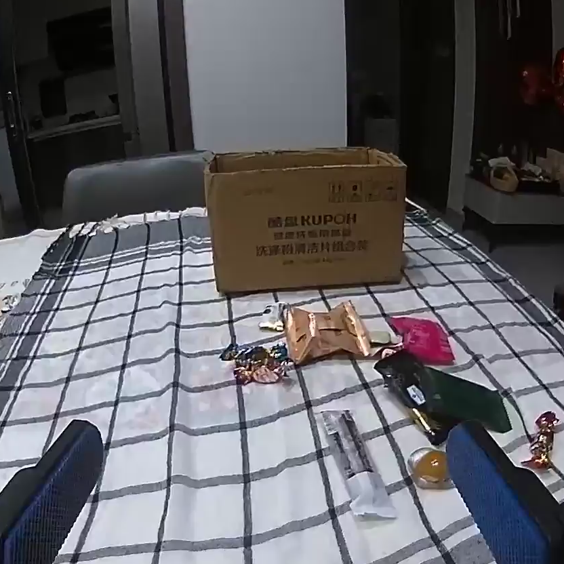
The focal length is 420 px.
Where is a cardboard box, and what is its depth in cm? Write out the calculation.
Pixel: (292, 218)
Edge pixels: (209, 223), (404, 214)
Size in pixels = √((404 - 209)² + (223 - 214)²) = 195 px
Real size ≈ 23.0 cm
Depth = focal length · real size / size in pixels = 420 · 23.0 / 195 = 49.5 cm
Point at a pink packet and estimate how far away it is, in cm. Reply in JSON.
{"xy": [424, 337], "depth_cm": 38.6}
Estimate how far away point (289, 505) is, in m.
0.267
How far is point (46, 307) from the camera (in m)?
0.517
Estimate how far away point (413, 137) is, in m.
3.231
